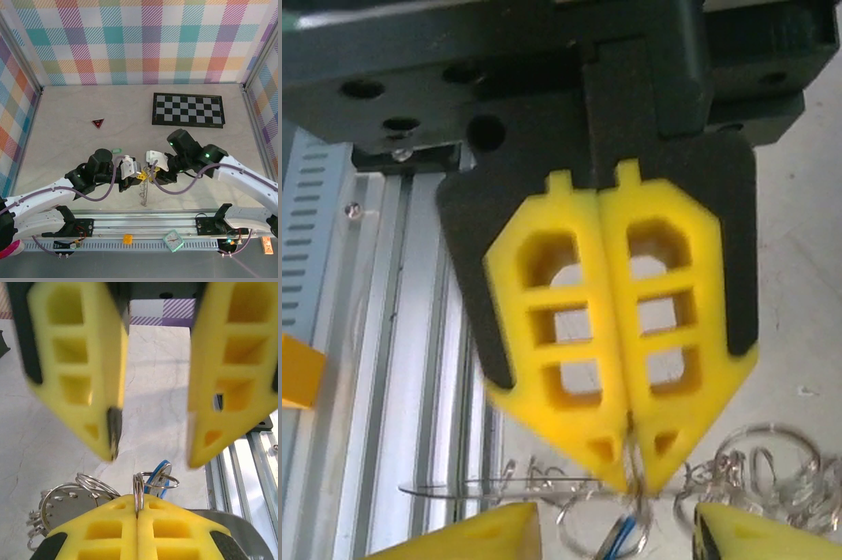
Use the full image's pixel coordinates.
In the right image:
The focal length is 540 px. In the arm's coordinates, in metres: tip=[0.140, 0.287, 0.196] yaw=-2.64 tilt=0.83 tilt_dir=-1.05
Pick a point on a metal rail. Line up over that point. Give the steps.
Metal rail: at (384, 342)
Spot straight below the gripper: (624, 537)
Offset right in the picture ≈ -0.139 m
Offset up in the picture ≈ 0.107 m
Picture right, in the arm's axes = (cos(yaw), sin(yaw)) = (cos(-2.64), sin(-2.64)) = (-0.877, -0.481)
Picture up, in the arm's axes = (-sin(yaw), cos(yaw)) = (0.481, -0.877)
Move = offset right × picture right + offset up × picture up = -0.139 × (-0.877, -0.481) + 0.107 × (0.481, -0.877) = (0.173, -0.027) m
Goal = tip + move = (0.140, 0.287) + (0.173, -0.027) = (0.313, 0.260) m
Distance to move = √(0.173² + (-0.027)²) = 0.175 m
Lined up already (within 0.02 m)? 0.175 ≥ 0.02, so no
